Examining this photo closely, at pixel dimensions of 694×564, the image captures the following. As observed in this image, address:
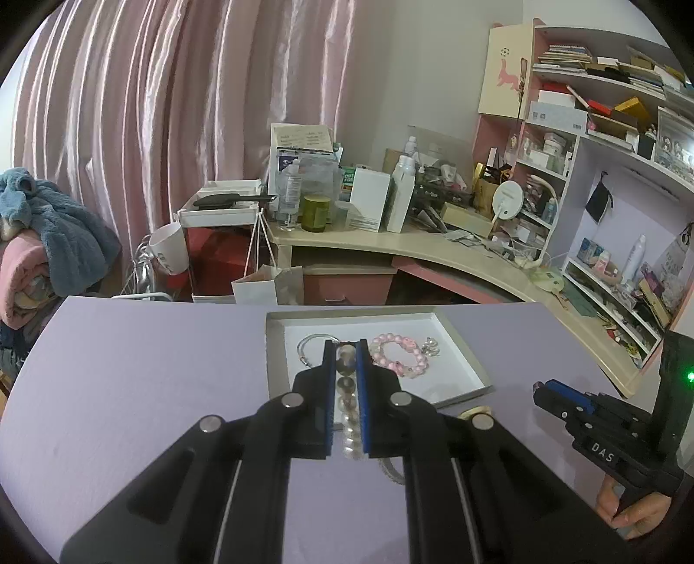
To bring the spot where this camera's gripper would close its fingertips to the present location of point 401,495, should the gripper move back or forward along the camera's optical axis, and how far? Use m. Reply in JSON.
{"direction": "forward", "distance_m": 0.076}

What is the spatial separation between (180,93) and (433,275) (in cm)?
106.9

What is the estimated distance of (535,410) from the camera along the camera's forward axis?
306 mm

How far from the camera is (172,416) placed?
232mm

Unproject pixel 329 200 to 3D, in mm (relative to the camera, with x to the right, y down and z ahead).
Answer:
(-46, -231, 716)

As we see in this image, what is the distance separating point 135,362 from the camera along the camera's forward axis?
0.898ft

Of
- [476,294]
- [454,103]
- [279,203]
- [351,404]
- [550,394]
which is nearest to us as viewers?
[351,404]

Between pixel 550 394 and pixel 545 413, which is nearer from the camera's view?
pixel 550 394

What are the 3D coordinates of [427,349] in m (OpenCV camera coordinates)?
(0.129, 0.105, 0.398)

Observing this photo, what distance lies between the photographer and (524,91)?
2.299 ft

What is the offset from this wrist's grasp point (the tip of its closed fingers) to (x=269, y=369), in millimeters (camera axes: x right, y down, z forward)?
(-97, 76, 188)

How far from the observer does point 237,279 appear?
67.8 centimetres

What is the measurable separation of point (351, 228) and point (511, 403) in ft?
2.160

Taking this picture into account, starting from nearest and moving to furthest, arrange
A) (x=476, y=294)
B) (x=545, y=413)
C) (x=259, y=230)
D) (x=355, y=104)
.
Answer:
(x=545, y=413), (x=259, y=230), (x=476, y=294), (x=355, y=104)

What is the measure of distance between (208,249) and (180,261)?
0.383 feet

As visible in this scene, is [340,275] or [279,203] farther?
[340,275]

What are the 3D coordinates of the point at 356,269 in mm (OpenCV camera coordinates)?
(33, -43, 809)

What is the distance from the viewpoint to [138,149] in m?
0.645

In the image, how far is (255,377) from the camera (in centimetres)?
31.1

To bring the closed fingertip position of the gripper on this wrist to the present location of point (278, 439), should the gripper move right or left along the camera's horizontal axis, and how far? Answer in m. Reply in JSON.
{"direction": "left", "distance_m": 0.017}

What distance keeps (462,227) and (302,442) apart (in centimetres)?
104.8

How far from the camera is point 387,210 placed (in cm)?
84.4

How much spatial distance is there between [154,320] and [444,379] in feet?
1.507

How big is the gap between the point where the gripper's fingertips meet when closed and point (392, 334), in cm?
28.8

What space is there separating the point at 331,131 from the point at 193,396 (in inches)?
36.07

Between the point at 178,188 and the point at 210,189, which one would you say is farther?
the point at 178,188

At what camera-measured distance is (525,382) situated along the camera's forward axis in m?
0.356
